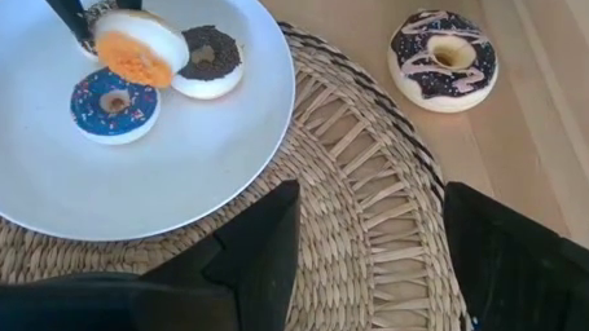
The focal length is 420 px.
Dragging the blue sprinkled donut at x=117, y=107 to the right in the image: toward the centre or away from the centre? toward the centre
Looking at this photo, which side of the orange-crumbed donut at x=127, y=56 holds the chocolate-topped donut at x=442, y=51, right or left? right
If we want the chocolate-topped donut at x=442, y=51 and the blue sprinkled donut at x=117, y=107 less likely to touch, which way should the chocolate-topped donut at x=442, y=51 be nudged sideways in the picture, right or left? right
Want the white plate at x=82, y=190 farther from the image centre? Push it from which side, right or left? right
